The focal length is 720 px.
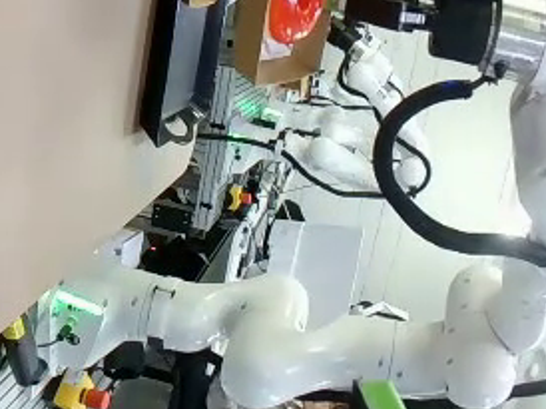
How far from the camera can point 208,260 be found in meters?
2.883

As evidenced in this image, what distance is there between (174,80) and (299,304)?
1.323 ft

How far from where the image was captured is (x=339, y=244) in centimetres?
294.6

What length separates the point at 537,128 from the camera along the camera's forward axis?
676 mm

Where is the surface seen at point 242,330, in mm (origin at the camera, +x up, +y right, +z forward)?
(-187, -44, 1062)

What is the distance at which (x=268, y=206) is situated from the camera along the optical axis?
316.9 cm

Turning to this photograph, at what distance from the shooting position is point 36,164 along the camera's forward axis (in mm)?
581

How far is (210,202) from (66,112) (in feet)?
6.849

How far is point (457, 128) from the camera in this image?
4455 millimetres

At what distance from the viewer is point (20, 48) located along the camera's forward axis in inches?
19.90

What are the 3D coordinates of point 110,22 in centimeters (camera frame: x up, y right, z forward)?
(17.8, -15.8, 68.0)

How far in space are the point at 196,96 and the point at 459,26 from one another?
532mm

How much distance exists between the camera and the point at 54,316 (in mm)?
1055

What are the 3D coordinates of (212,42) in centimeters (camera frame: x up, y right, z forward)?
(24.8, -9.1, 108.7)

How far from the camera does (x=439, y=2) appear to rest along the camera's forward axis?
2.129 ft

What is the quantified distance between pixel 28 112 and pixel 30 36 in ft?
0.209

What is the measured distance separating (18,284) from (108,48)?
25.0cm

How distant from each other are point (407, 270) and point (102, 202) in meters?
3.759
